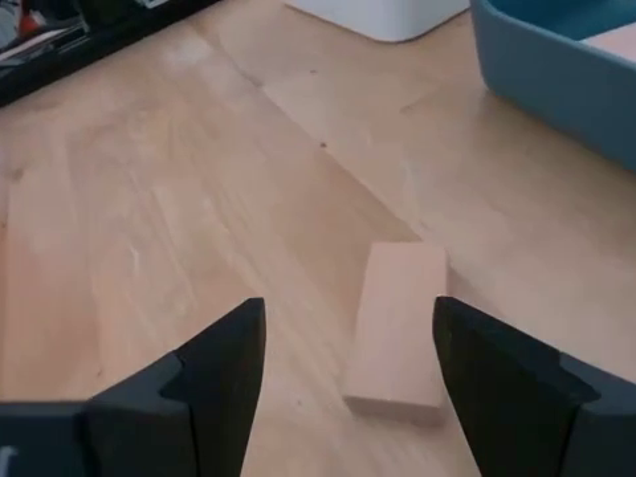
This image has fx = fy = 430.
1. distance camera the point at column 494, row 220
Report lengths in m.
I'd say 0.174 meters.
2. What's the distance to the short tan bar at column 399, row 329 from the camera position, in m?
Maybe 0.143 meters.
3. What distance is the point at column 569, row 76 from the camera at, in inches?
About 6.3 inches.
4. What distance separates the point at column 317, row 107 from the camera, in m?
It's 0.259 meters away.
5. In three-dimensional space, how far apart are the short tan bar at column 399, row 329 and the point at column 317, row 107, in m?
0.161 meters
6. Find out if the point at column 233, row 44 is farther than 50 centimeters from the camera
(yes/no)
No.
